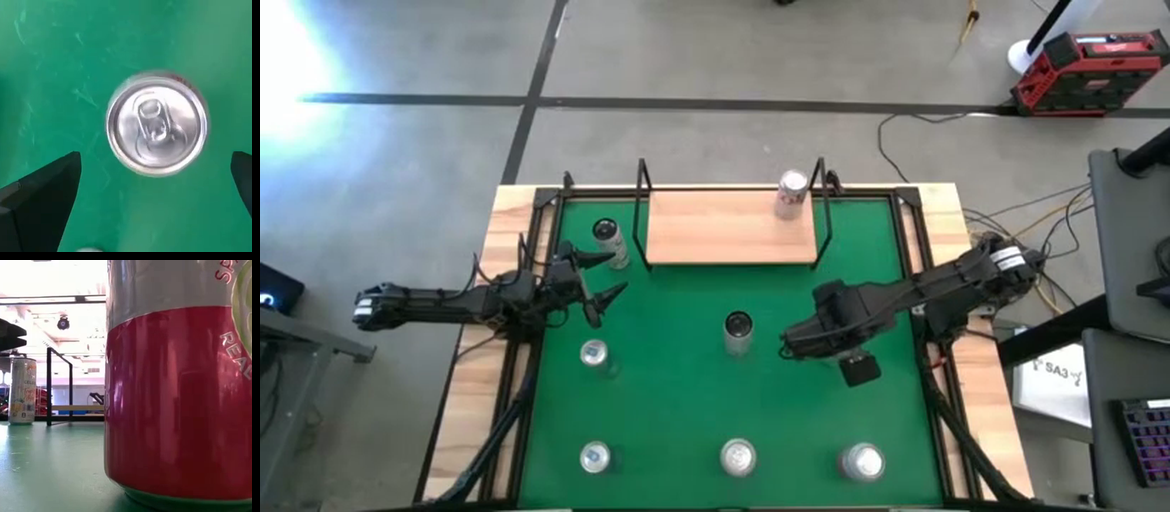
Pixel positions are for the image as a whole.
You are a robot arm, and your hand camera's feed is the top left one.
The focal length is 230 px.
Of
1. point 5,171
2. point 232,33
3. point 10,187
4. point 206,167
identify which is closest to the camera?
point 10,187

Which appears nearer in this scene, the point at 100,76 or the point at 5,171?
the point at 100,76

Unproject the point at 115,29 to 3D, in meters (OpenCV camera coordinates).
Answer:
(-0.011, -0.104, 0.245)

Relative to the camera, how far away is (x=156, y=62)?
0.803 feet

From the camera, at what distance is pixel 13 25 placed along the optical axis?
26.2 centimetres

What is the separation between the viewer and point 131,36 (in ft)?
0.80

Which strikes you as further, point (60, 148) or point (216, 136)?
point (60, 148)

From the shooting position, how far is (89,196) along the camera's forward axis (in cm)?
28.8

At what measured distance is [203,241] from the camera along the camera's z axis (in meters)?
0.28

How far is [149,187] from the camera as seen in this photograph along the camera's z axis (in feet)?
0.90

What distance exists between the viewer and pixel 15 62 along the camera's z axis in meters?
0.27

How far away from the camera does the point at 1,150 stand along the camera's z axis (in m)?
0.30

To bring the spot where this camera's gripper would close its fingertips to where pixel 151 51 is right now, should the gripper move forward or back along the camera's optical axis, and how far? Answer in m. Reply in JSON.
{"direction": "forward", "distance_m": 0.135}

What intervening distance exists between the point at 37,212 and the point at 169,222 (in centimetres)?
24.2

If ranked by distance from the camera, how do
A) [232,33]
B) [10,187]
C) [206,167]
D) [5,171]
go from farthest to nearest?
[5,171]
[206,167]
[232,33]
[10,187]

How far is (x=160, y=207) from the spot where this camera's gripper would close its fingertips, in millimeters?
190

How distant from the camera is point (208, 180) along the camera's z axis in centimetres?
26.1

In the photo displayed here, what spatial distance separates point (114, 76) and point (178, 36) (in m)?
0.08

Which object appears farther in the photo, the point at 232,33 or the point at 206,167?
the point at 206,167

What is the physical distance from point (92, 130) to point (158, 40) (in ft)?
0.41

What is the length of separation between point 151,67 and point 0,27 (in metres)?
0.18

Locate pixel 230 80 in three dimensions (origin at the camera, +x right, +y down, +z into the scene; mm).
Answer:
(112, -49, 236)

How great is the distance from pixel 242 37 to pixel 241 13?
0.080 feet

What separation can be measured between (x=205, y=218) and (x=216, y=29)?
21.6 cm

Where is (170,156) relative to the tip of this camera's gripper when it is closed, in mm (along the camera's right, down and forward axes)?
(9, 0, 29)

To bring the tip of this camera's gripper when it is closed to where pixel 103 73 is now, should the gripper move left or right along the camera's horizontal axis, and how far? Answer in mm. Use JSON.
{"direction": "left", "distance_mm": 42}

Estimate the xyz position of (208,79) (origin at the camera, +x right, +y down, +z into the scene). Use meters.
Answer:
(0.089, -0.050, 0.240)
